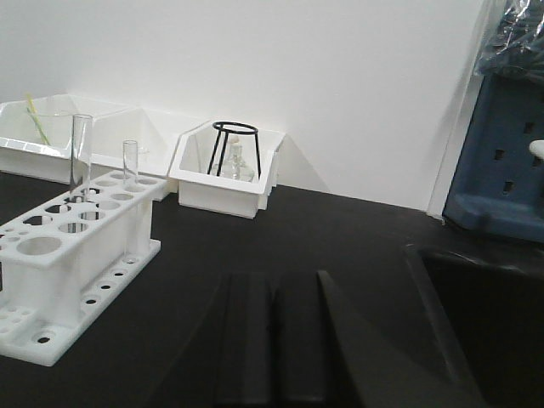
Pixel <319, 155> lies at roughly 85.6 cm from the camera.
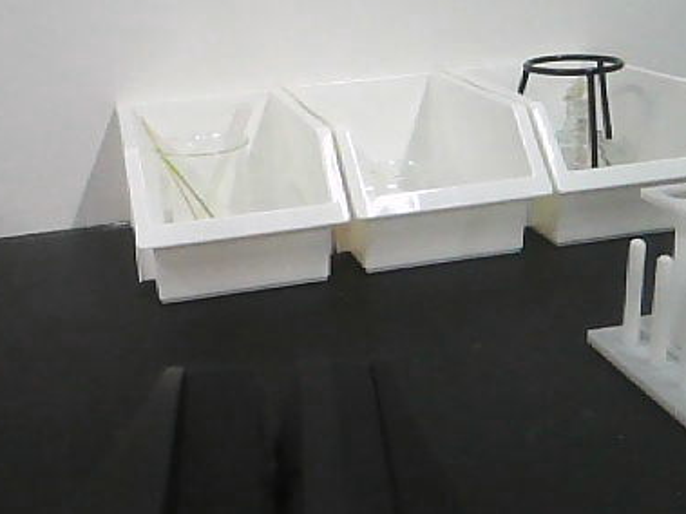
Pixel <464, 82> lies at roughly 81.0 cm from the camera.
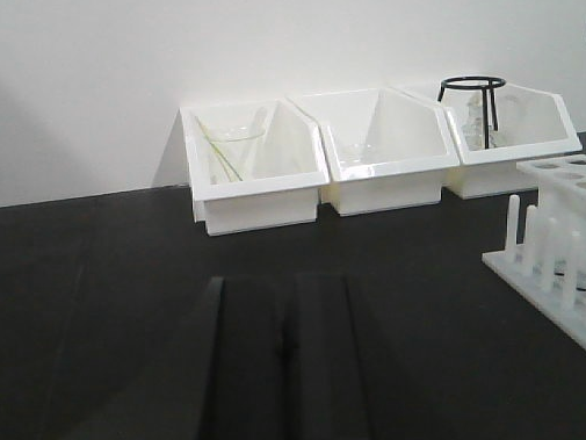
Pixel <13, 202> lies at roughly 80.1 cm from the camera.
